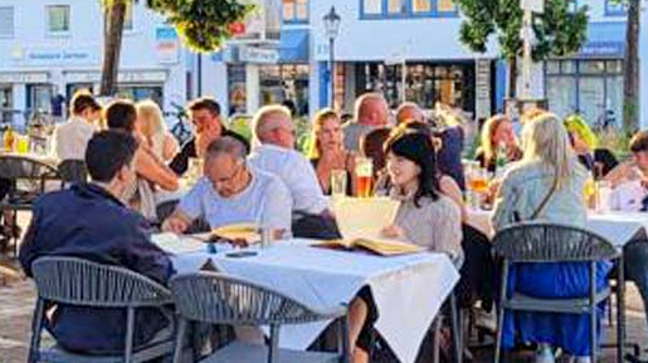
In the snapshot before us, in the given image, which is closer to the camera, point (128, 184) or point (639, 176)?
point (128, 184)

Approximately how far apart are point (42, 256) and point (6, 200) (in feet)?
21.8

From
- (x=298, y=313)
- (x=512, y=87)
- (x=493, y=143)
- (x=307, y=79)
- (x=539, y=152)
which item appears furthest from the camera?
(x=307, y=79)

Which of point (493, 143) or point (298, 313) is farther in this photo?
point (493, 143)

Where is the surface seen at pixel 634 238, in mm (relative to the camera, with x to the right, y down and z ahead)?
(1610, 291, 7754)

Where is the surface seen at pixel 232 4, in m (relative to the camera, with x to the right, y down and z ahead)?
(-1.30, -2.51, 20.59)

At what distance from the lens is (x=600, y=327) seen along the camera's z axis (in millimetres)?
7946

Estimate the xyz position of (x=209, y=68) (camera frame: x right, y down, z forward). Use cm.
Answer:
(-384, -380, 4879)

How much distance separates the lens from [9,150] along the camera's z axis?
15274mm

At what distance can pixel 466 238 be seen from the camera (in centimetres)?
798

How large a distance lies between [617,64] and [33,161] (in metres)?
36.3

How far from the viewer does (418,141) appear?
6.93 m

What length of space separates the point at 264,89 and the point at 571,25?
1678 centimetres

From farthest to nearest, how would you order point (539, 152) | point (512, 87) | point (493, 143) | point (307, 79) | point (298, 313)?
1. point (307, 79)
2. point (512, 87)
3. point (493, 143)
4. point (539, 152)
5. point (298, 313)

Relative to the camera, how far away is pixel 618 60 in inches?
1815

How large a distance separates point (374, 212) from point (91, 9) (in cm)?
4279

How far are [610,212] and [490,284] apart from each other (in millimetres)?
849

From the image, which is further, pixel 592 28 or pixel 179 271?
pixel 592 28

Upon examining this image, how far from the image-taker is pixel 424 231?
691 centimetres

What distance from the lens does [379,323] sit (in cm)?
587

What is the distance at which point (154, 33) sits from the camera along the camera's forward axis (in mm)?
49137

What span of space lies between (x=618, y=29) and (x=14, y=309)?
38415 millimetres

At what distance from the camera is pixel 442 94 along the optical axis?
4784cm
